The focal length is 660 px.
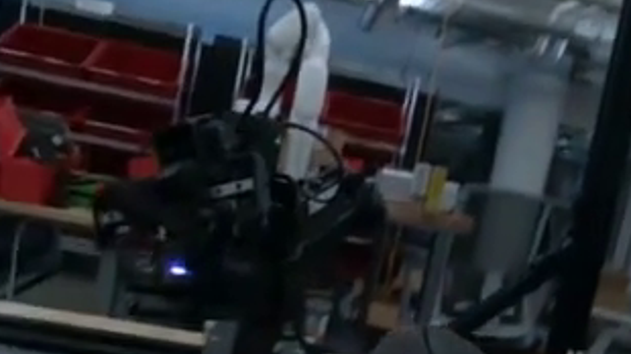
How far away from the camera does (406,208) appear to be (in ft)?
8.359

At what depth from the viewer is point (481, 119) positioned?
203.67 inches

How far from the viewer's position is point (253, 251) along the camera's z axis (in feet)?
2.413

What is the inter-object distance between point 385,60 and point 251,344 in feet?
15.237

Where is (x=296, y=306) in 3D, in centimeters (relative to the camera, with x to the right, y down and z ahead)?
(-2.2, 15.4, 77.5)

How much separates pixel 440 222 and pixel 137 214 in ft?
6.540

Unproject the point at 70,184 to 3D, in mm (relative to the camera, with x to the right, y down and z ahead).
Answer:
(-1024, 37, 2862)

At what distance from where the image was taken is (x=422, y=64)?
5226 millimetres

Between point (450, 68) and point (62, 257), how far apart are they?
3189mm

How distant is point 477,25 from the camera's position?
5.224m

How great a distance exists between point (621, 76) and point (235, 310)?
1.752ft

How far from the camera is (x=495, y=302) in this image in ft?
2.573

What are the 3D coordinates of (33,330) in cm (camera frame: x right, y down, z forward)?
(-35.0, 19.2, 83.0)

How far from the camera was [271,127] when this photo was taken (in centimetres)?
68.5

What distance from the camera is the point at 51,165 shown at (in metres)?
2.785

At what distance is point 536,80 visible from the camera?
5175 millimetres
